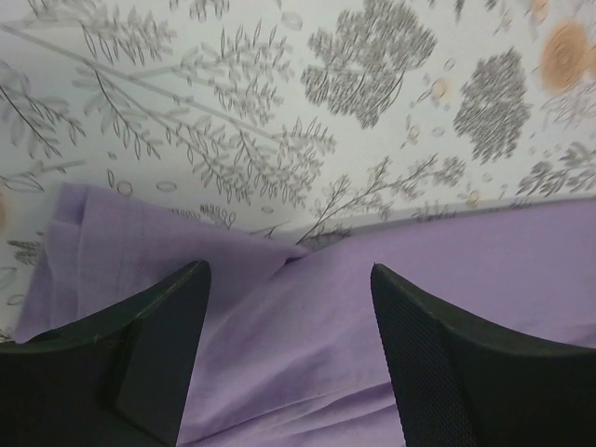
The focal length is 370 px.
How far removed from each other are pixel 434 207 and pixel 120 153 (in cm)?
16.9

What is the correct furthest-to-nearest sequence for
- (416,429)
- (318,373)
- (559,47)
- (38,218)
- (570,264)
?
(570,264) > (559,47) > (318,373) > (38,218) > (416,429)

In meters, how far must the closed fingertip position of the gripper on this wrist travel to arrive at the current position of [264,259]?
0.03

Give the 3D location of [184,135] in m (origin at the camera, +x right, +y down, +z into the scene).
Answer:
(-0.044, -0.038, 0.153)

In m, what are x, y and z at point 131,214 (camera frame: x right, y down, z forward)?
(-0.065, -0.005, 0.149)

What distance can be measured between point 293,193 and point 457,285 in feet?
0.42

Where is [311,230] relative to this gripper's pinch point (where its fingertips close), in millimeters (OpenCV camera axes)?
(12, -16, 39)

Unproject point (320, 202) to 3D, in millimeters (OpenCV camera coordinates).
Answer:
(15, -12, 186)

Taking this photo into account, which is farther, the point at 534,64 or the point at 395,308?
the point at 534,64

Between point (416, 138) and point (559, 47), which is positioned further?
point (559, 47)

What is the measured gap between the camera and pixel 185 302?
119mm

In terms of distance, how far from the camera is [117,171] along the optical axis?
5.80 inches

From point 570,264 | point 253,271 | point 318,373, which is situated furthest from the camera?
point 570,264

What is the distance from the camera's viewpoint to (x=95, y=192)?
144mm

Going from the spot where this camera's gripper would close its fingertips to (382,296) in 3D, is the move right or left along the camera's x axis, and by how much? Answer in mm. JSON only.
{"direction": "right", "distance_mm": 33}

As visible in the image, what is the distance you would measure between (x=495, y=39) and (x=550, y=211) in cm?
12.9

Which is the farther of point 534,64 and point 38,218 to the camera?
point 534,64

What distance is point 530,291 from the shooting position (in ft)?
0.85

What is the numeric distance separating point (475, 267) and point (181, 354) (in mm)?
195

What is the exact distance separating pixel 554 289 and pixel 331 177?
212 mm

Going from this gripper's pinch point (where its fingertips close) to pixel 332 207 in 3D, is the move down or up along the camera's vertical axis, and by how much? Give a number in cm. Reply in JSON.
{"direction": "up", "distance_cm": 2.8}

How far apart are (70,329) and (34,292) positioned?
0.287 ft

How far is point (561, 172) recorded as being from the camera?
0.819 feet

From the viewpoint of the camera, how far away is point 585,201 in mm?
268

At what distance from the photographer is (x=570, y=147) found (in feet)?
0.81

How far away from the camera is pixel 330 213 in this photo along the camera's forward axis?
190mm

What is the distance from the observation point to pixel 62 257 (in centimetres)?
14.4
